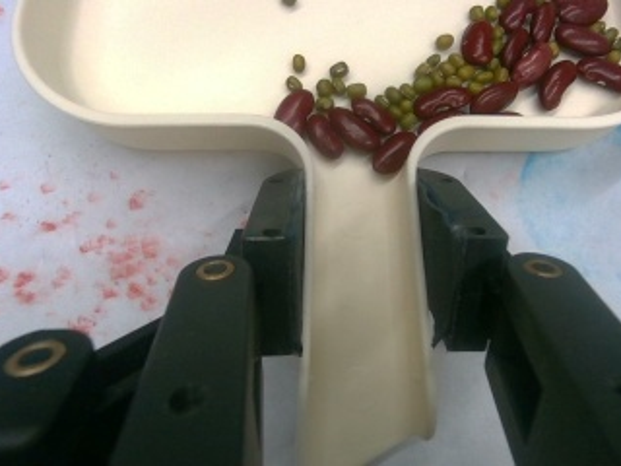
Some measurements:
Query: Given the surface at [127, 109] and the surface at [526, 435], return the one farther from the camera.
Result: The surface at [127, 109].
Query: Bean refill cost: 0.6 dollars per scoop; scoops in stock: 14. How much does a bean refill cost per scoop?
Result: A bean refill costs 0.6 dollars per scoop.
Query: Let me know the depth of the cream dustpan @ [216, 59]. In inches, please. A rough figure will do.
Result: Around 5 inches.
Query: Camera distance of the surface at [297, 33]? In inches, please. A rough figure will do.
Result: Around 5 inches.
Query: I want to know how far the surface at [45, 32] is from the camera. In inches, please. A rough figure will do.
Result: Around 4 inches.
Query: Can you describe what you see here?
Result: Your dark gripper is holding the handle of a cream scoop-like tray with red kidney beans and small green beans in it, above a pale surface with red and blue marks.
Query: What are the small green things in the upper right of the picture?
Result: They look like small green beans, such as mung beans.
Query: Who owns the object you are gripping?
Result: I can't tell from the photo.
